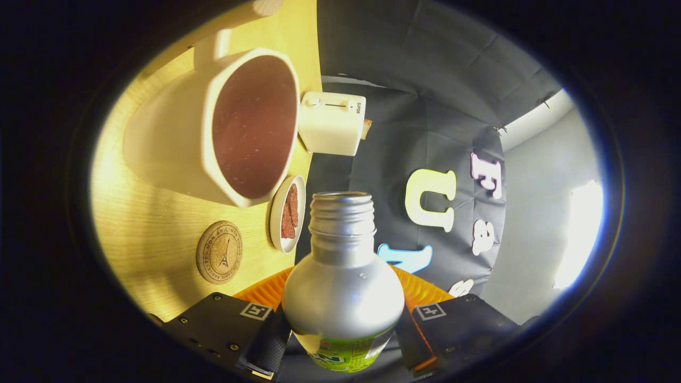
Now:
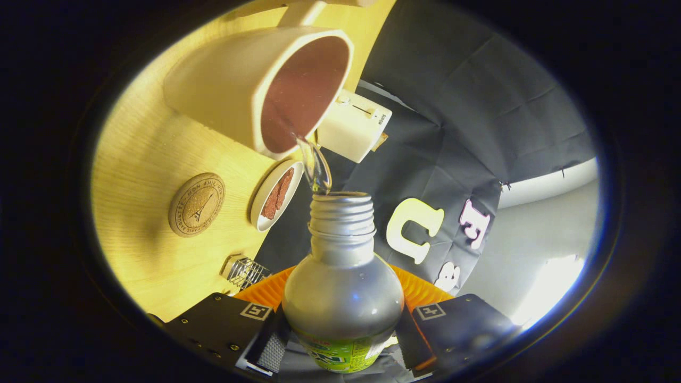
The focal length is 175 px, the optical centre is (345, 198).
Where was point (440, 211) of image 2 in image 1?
[450, 173]
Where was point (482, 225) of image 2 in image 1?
[496, 173]
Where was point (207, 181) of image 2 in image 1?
[219, 230]
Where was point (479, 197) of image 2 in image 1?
[481, 147]
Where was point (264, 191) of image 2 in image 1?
[276, 216]
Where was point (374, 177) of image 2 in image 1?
[375, 163]
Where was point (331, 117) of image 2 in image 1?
[310, 122]
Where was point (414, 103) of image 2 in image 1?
[383, 80]
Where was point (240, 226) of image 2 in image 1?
[267, 255]
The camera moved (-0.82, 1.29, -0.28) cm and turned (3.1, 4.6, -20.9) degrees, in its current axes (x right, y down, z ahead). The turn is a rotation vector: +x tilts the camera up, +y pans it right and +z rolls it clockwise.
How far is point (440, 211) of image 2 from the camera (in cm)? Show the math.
In image 1: (450, 173)
Lens distortion: too large to triangulate
Estimated depth ≈ 82.6 cm
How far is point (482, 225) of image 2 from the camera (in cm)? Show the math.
In image 1: (496, 173)
Lens distortion: too large to triangulate
Estimated depth ≈ 94.9 cm
